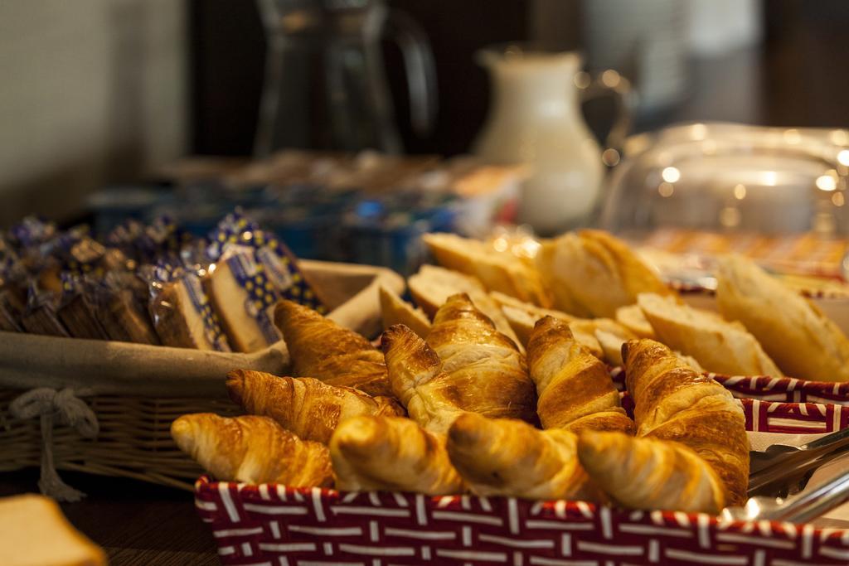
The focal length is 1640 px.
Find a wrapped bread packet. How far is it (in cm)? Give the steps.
Position in the image: (267, 258)
Edge pixels: (219, 222), (327, 310)
Apparent size = √((327 − 219)² + (310 − 222)²) = 139 px
True size ≈ 10.0 cm
Depth = focal length × true size ÷ apparent size = 1640 × 10.0 ÷ 139 = 118.0 cm
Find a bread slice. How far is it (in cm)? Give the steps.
Position in the image: (706, 338)
Edge pixels: (638, 302), (781, 375)
Apparent size = √((781 − 638)² + (375 − 302)²) = 161 px
True size ≈ 10.5 cm
Depth = focal length × true size ÷ apparent size = 1640 × 10.5 ÷ 161 = 107.0 cm
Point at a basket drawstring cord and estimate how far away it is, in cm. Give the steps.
Position in the image: (66, 417)
Edge pixels: (49, 388), (63, 500)
Apparent size = √((63 − 49)² + (500 − 388)²) = 113 px
True size ≈ 7.3 cm
Depth = focal length × true size ÷ apparent size = 1640 × 7.3 ÷ 113 = 105.9 cm
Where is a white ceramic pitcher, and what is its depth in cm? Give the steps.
Position in the image: (547, 132)
Edge pixels: (526, 46), (573, 226)
Apparent size = √((573 − 526)² + (226 − 46)²) = 186 px
True size ≈ 20.6 cm
Depth = focal length × true size ÷ apparent size = 1640 × 20.6 ÷ 186 = 181.6 cm
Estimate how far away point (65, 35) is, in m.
1.739
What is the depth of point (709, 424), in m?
0.895
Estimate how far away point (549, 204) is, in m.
1.806
